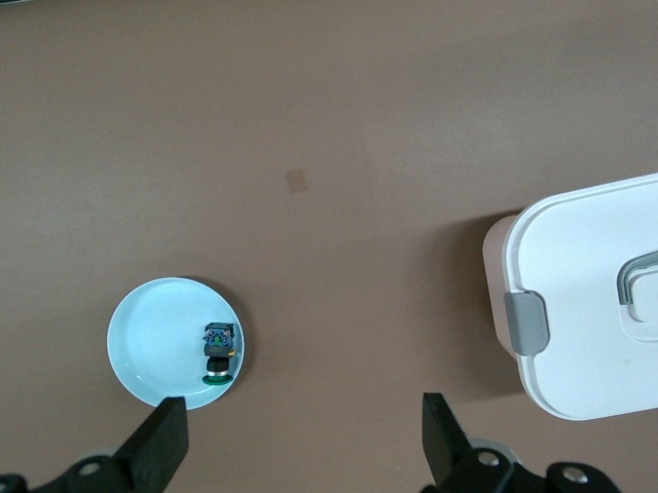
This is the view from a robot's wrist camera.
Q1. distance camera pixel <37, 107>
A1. 20.5 inches

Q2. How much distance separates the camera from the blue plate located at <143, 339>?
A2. 21.6 inches

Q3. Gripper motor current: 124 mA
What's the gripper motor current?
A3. 124 mA

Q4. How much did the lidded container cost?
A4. The photo can't show its price.

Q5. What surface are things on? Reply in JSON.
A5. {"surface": "plain, smooth, brownish"}

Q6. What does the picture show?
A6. A robot's black gripper fingers are over a brownish surface that holds a light blue plate with a small toy-like figure on it and a white lidded container.

